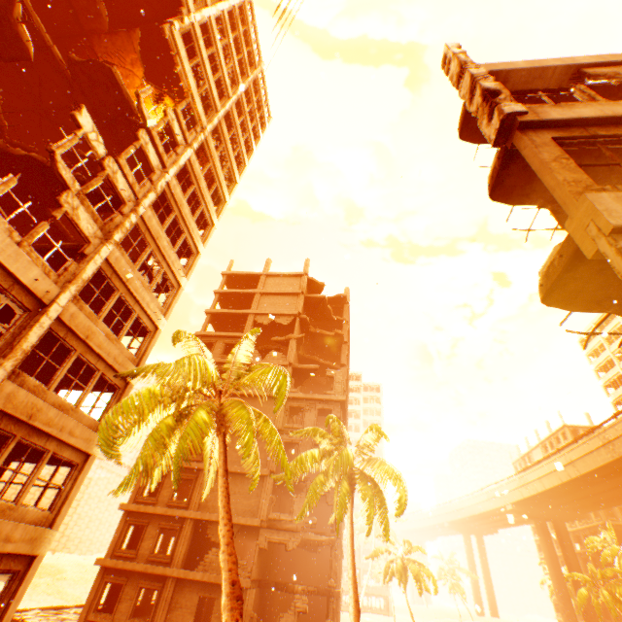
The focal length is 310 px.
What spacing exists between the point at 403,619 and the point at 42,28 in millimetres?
78604

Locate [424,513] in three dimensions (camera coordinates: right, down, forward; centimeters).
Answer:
(2751, 4923, 7556)

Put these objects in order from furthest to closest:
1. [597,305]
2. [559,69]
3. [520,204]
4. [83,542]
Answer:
[83,542] > [559,69] > [520,204] > [597,305]

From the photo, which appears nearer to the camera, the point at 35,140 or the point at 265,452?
the point at 35,140

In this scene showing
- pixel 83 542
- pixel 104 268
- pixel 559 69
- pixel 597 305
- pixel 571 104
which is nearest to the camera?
pixel 597 305

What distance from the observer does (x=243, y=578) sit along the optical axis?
19078 mm

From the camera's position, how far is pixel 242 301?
37.1 m

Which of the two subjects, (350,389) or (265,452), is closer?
(265,452)

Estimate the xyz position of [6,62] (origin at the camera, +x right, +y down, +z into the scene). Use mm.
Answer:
(-12797, -10430, 13062)

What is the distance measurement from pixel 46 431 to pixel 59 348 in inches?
152

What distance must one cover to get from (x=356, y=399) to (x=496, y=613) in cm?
4609

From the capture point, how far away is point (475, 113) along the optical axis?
659 cm

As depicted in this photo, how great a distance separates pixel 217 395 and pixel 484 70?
12437 mm

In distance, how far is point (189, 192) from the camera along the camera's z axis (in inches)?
721

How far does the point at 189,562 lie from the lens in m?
21.4

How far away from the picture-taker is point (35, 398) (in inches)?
377

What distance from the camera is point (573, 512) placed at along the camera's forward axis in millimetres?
48906

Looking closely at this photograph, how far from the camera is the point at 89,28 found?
16.7m

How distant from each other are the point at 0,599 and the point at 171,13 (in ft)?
89.3

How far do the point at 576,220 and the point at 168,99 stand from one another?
2251cm

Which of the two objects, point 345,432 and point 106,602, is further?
point 106,602

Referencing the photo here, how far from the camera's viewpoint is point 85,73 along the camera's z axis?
50.4 ft

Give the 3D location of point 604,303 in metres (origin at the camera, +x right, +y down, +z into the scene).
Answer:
(4.15, -0.10, 4.39)
